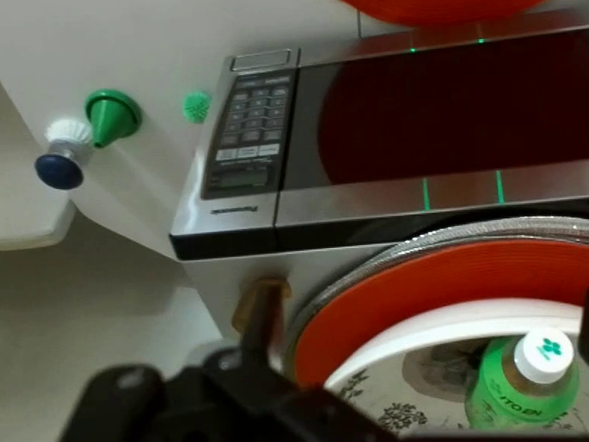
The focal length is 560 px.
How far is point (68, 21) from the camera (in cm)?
63.7
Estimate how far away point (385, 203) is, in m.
0.432
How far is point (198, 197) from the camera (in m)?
0.474
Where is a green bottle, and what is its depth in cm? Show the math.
Pixel: (523, 392)
Edges: (476, 382), (579, 373)
Size in pixels = √((579 − 476)² + (382 − 373)²) = 103 px
Physical size ≈ 7.0 cm
Depth = focal length × physical size ÷ size in pixels = 560 × 7.0 ÷ 103 = 38.1 cm
